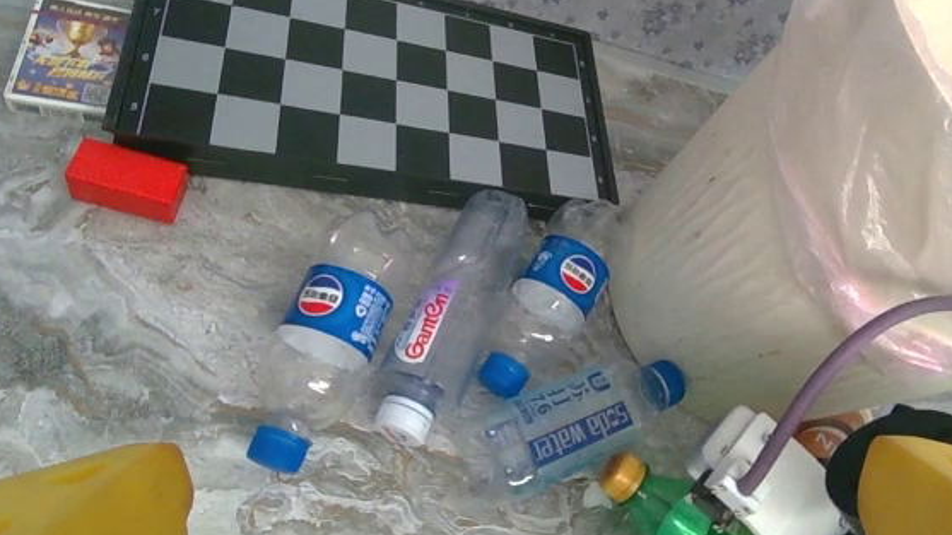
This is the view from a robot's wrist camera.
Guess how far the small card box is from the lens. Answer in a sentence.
The distance between the lens and the small card box is 43.2 centimetres.
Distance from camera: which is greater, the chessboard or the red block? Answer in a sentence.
Of the pair the chessboard and the red block, the one farther out is the chessboard.
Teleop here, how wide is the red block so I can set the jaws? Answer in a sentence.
To fit around the red block, the fingers should spread 3.8 centimetres.
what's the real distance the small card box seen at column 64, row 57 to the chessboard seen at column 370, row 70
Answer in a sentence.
The chessboard lies at a distance from the small card box of about 19.7 centimetres.
